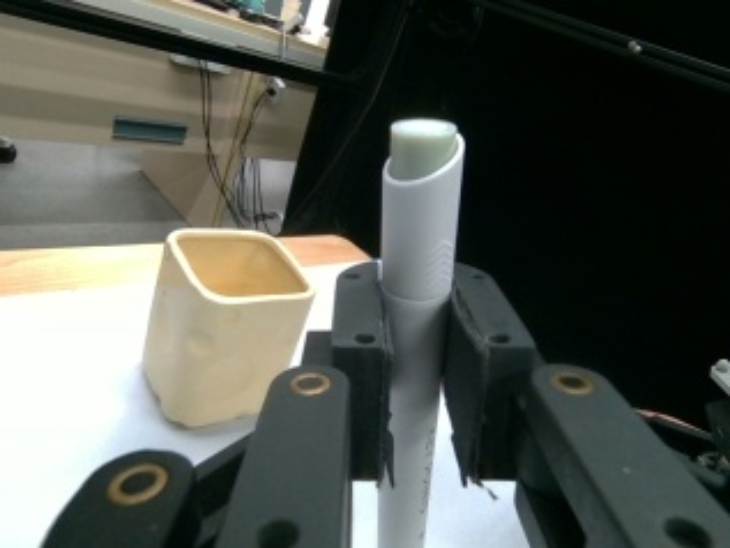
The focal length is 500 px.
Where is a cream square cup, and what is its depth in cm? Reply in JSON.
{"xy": [226, 325], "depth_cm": 28.2}
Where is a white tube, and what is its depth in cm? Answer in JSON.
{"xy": [420, 286], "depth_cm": 9.2}
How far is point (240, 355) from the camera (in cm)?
30.1
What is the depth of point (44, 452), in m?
0.279
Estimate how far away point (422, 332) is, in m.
0.096
